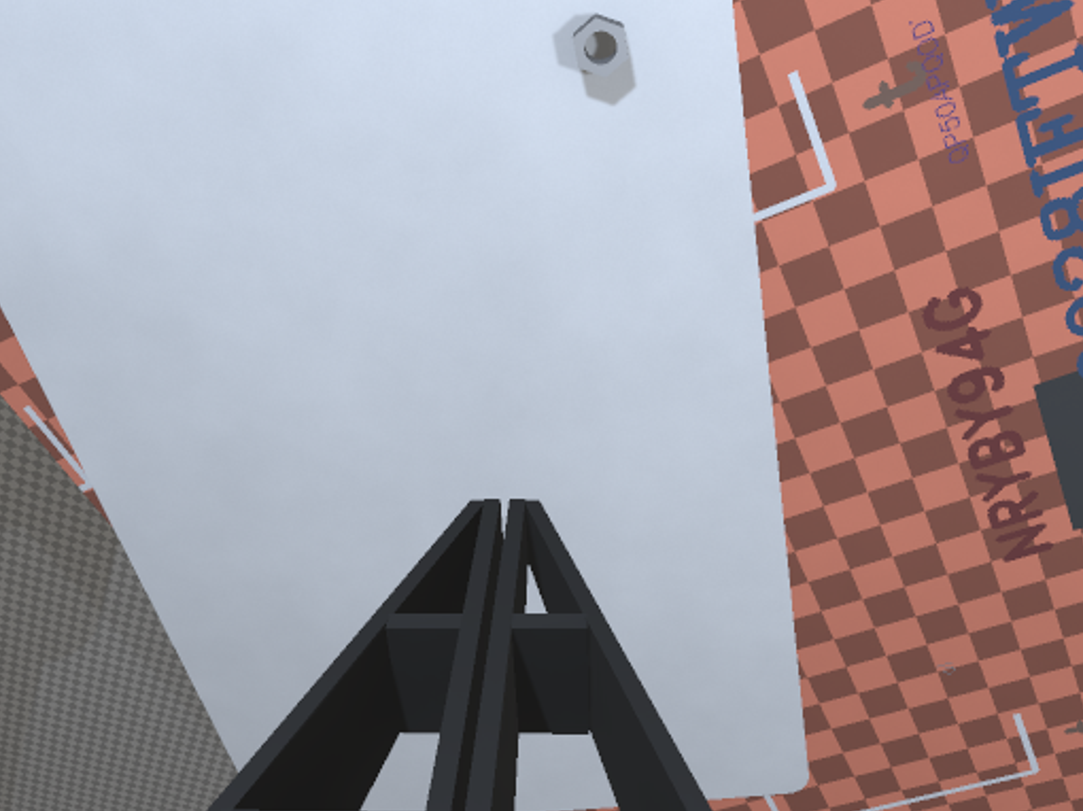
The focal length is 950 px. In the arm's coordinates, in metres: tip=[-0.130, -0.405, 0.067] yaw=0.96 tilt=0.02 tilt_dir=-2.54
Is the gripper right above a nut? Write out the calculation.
Nut: at (593, 62)
Spot straight below the gripper: (558, 135)
Error right in the picture ≈ 0.009 m
Error up in the picture ≈ 0.020 m
Picture right, in the arm's axes = (cos(yaw), sin(yaw)) = (cos(0.96), sin(0.96)) = (0.574, 0.819)
Picture up, in the arm's axes = (-sin(yaw), cos(yaw)) = (-0.819, 0.574)
Move = error right * picture right + error up * picture up = 0.009 * (0.574, 0.819) + 0.020 * (-0.819, 0.574) = (-0.011, 0.019) m
New position = tip + move = (-0.130, -0.405) + (-0.011, 0.019) = (-0.141, -0.386) m
Length of the move = sqrt((-0.011)^2 + 0.019^2) = 0.022 m
Lined up (within 0.02 m)? 0.022 >= 0.02, so no
